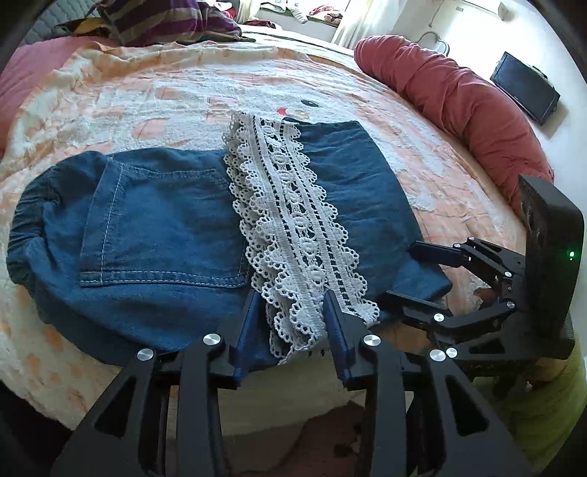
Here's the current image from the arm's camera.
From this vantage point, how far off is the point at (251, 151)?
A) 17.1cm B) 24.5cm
A)
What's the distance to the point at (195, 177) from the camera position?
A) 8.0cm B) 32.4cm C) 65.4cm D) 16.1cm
D)
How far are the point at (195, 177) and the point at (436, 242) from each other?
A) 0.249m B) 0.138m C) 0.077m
A)
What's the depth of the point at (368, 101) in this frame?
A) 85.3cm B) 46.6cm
B)
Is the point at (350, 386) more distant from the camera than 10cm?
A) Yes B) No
B)
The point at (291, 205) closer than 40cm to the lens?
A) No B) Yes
B)
